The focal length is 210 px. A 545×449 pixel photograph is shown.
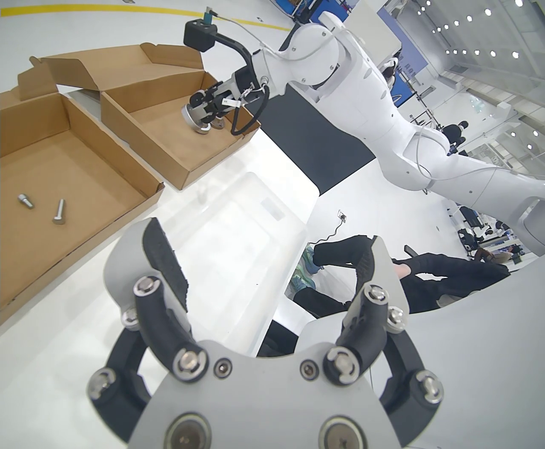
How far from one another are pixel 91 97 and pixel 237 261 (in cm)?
46.4

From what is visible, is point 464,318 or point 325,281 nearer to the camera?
point 464,318

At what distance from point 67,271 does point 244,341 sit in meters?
0.298

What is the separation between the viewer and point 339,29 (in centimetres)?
26.5

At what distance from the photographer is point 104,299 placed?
0.929ft

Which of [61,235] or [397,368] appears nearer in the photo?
[397,368]

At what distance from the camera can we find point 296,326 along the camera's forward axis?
86.2 cm

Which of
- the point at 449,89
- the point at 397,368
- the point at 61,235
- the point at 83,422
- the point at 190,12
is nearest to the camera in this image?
the point at 397,368

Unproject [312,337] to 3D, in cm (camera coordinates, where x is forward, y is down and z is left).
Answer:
(45.8, 25.1, -10.7)

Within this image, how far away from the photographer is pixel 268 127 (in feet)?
4.002

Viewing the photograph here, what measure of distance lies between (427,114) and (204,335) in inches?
285.20

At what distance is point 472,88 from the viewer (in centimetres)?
474.1

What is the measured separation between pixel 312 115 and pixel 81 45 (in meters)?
1.609

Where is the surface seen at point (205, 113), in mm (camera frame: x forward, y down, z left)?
(385, -219, 115)

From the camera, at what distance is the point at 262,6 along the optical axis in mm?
3996

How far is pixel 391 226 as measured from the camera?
121.64 inches

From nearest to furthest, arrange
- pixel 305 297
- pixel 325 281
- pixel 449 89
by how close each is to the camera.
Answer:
1. pixel 305 297
2. pixel 325 281
3. pixel 449 89

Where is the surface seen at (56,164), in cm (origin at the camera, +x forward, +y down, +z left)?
(31.3, -10.4, 34.7)

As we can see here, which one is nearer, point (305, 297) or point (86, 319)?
point (86, 319)

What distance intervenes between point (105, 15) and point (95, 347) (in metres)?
2.395

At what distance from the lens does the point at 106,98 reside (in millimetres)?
343

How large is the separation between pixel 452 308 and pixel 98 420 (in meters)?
0.538

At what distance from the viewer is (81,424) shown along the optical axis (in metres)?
0.214
